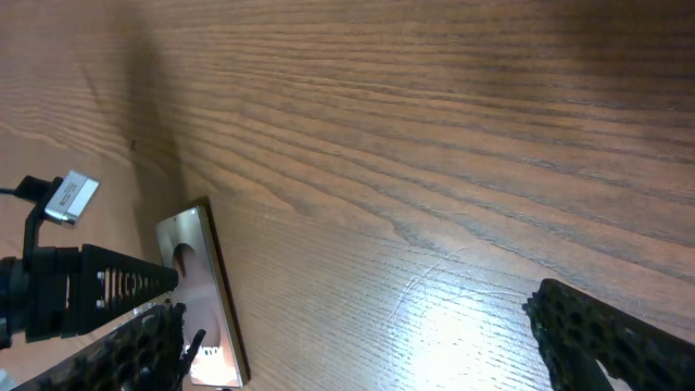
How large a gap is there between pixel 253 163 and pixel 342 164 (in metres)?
0.084

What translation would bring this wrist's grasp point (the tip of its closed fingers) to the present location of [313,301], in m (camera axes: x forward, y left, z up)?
(0.168, 0.023, -0.045)

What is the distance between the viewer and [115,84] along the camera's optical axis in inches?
15.23

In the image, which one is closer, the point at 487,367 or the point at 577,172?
the point at 577,172

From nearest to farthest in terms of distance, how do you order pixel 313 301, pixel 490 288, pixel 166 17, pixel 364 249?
pixel 490 288
pixel 364 249
pixel 313 301
pixel 166 17

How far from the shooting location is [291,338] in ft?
0.907

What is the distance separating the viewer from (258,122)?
0.917 feet

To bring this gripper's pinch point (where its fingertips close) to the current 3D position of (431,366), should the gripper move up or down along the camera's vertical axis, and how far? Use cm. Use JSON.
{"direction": "down", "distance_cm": 7.3}

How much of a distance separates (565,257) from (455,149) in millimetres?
79

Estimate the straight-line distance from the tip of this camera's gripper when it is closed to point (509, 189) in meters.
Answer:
0.135

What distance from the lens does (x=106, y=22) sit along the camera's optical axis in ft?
1.278

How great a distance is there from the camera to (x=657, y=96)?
155 millimetres

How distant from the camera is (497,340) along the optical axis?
0.197 m

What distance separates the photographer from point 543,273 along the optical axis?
0.183 m

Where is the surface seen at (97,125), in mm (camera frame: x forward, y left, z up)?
(414, 293, 81)

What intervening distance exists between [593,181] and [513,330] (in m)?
0.088

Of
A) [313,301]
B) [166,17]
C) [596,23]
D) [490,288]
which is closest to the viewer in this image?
[596,23]

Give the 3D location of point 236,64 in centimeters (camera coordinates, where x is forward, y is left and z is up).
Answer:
(28.8, 8.9, 10.6)

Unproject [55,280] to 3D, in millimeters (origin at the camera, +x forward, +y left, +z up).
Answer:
(253, 209, -63)

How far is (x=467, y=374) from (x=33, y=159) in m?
0.643

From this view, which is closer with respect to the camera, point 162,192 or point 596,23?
point 596,23

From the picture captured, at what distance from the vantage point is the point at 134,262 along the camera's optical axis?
11.33 inches

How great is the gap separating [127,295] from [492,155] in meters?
0.294

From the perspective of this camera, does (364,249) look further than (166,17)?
No

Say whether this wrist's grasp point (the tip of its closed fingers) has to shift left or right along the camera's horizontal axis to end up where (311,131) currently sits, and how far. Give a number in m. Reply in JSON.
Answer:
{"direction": "left", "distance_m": 0.024}

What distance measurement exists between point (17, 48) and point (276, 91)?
52.3cm

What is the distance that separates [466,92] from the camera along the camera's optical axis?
19.7 cm
